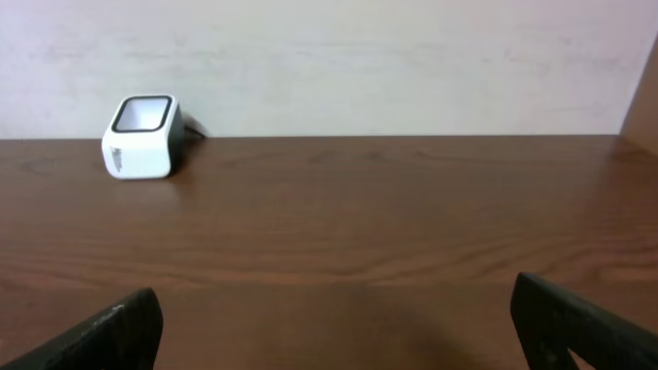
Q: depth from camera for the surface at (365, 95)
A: Roughly 574 mm.
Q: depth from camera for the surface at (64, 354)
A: Roughly 64 mm.
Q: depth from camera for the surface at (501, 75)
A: Roughly 560 mm.
